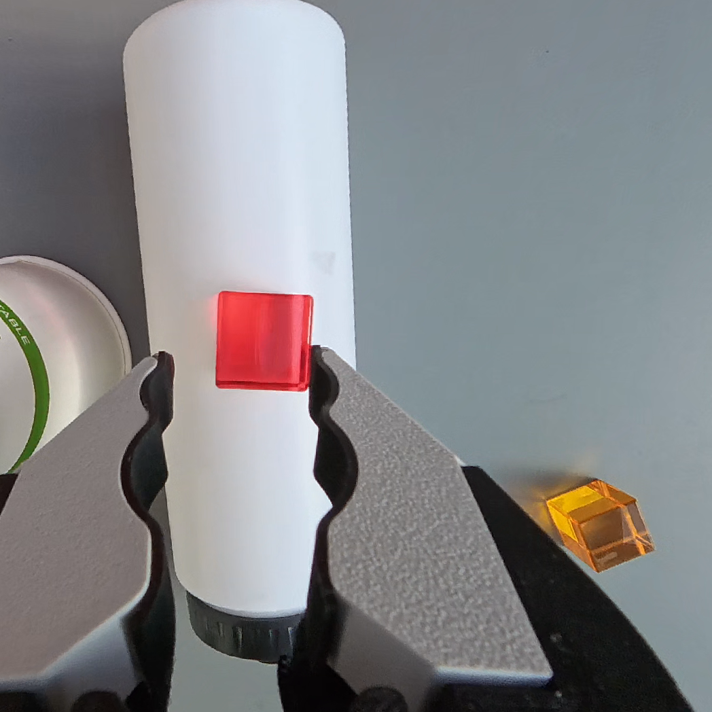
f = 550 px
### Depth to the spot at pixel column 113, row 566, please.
It's about 7 centimetres away.

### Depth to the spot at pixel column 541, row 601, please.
It's about 8 centimetres away.

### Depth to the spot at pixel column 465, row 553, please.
It's about 8 centimetres away.

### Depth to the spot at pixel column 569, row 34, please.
It's about 24 centimetres away.

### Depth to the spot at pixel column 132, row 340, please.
It's about 22 centimetres away.

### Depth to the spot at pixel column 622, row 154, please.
It's about 25 centimetres away.

